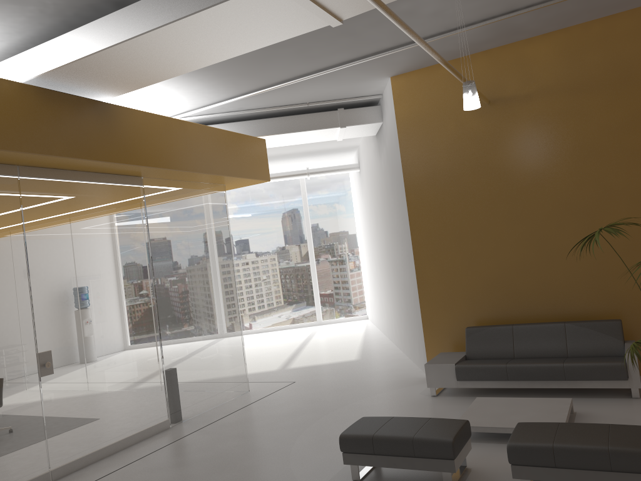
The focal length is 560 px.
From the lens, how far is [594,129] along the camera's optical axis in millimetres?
7046

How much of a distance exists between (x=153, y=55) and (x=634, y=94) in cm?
566

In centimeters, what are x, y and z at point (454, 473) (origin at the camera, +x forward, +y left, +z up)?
(465, -112, -195)

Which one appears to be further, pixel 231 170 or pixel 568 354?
pixel 231 170

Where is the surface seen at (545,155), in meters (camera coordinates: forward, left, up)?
(7.33, -2.97, 1.13)

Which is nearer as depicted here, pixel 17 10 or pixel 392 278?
pixel 17 10

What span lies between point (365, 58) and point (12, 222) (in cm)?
464

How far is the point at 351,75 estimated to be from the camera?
26.3 feet

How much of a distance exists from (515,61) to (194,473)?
21.0 feet

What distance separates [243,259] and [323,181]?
327cm

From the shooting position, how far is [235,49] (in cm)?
532

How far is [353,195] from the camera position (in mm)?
15997

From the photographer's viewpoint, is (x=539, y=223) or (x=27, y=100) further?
(x=539, y=223)

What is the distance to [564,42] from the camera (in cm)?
718

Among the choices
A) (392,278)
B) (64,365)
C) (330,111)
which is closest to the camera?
(64,365)

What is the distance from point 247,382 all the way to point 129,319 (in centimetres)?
255

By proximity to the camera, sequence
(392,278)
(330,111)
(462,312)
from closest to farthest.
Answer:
(462,312)
(330,111)
(392,278)

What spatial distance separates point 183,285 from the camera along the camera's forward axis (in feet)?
25.3

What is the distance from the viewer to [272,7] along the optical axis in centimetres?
453

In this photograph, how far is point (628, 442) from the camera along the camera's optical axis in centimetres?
382

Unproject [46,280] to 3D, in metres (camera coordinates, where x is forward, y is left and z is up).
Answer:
(5.92, 2.92, -0.43)

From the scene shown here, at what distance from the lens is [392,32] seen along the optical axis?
21.7 feet

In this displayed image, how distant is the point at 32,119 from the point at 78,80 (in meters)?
0.62
